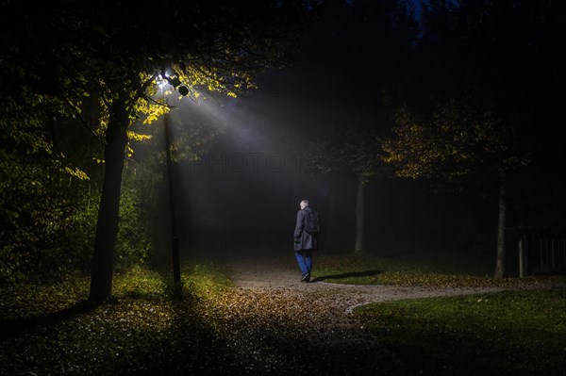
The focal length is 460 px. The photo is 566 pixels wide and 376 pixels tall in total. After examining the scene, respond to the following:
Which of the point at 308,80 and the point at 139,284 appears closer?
the point at 139,284

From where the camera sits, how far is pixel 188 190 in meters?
45.2

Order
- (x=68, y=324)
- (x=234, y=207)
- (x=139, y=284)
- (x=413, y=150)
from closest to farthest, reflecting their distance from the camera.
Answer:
1. (x=68, y=324)
2. (x=139, y=284)
3. (x=413, y=150)
4. (x=234, y=207)

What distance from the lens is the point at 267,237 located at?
3434cm

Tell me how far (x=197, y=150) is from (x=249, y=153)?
13.6m

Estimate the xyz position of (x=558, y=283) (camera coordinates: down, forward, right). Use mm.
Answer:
(2614, 12523, 7570)

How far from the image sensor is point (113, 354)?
6.39 m

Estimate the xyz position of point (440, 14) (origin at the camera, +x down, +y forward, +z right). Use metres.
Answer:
(-8.66, 22.78, 7.84)

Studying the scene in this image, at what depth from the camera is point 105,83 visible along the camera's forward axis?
8062 mm

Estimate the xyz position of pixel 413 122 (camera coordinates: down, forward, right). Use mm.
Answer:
(-2475, 17359, 4969)

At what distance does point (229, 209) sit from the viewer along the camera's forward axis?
46.1 meters

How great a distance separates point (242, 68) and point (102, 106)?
3120mm

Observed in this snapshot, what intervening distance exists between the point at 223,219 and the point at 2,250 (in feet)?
119

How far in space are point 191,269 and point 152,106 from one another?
758 centimetres

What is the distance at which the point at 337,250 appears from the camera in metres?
26.6

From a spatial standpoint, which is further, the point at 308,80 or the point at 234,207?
the point at 234,207

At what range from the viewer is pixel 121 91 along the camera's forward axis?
352 inches

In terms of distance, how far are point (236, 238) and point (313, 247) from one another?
2014 centimetres

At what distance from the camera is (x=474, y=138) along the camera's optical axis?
50.8 ft

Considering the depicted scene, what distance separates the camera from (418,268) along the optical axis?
1928 cm

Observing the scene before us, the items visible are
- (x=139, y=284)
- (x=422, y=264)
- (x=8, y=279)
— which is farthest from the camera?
(x=422, y=264)

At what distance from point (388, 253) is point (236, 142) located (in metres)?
17.8

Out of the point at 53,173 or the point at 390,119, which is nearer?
the point at 53,173
